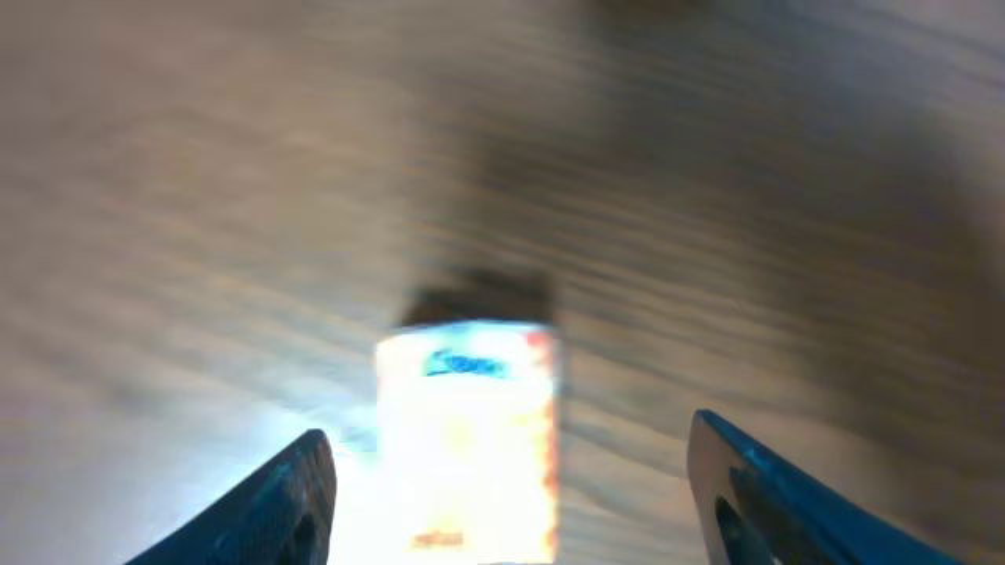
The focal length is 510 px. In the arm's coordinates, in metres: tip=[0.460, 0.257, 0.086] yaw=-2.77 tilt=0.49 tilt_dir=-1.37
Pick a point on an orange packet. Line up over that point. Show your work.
Orange packet: at (465, 371)
Where the gripper would land: (480, 407)
Error right in the image ≈ -0.005 m
Error up in the image ≈ 0.010 m
Image right, in the arm's axes = (cos(yaw), sin(yaw)) = (cos(-2.77), sin(-2.77)) = (-0.932, -0.363)
Image up, in the arm's axes = (-sin(yaw), cos(yaw)) = (0.363, -0.932)
Move = error right · image right + error up · image up = -0.005 · (-0.932, -0.363) + 0.010 · (0.363, -0.932) = (0.008, -0.008) m
New position = tip + move = (0.460, 0.257) + (0.008, -0.008) = (0.468, 0.249) m
Distance to move = √(0.008² + (-0.008)²) = 0.011 m
Already lined up (within 0.02 m)? 0.011 < 0.02, so yes
